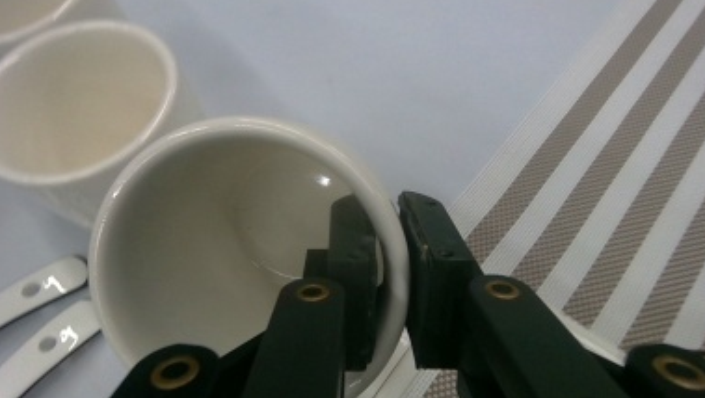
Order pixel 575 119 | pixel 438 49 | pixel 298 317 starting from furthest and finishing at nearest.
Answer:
1. pixel 438 49
2. pixel 575 119
3. pixel 298 317

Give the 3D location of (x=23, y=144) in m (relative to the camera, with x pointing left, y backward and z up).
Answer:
(0.109, -0.130, 0.018)

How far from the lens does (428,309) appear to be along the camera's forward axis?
0.253 ft

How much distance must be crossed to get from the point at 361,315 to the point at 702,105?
0.22 m

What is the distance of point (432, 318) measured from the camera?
77mm

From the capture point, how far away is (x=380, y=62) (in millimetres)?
217

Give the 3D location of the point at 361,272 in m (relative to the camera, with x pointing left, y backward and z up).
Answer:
(-0.002, -0.075, -0.014)

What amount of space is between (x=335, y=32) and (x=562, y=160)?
0.449 feet

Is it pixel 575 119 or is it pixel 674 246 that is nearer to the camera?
pixel 674 246

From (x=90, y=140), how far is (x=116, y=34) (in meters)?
0.05

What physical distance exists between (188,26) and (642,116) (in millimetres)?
247

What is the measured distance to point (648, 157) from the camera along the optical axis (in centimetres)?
19.0

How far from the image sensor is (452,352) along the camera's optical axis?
0.257ft

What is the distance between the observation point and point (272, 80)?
0.697 ft

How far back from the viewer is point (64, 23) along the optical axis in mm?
140

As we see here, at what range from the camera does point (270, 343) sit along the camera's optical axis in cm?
5.7

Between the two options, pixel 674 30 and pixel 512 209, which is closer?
pixel 512 209
